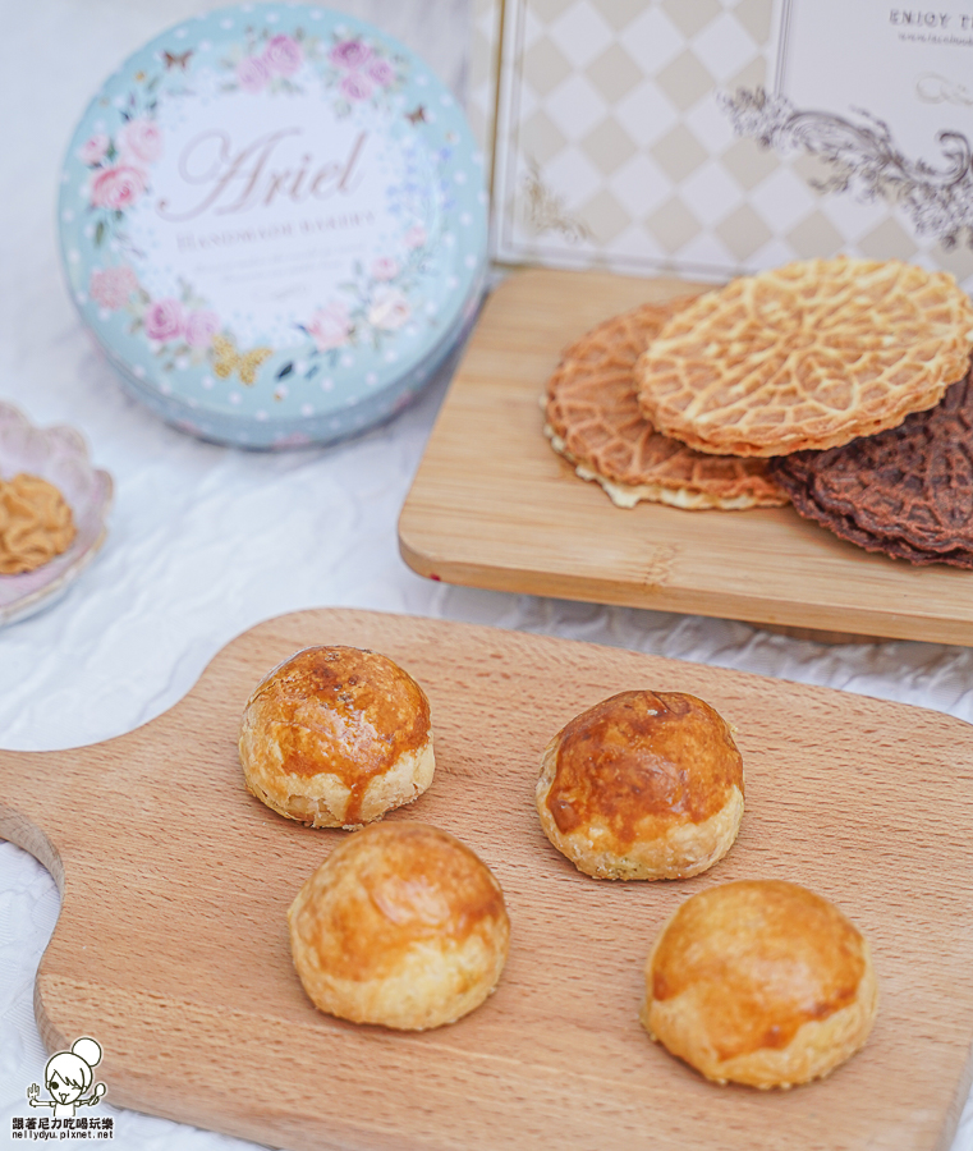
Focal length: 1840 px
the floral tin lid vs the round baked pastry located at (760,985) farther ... floral tin lid
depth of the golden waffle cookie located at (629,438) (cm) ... 61.7
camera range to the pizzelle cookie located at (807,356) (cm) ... 60.5
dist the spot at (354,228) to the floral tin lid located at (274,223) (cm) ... 3.0
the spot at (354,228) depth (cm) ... 67.9
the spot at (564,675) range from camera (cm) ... 56.6
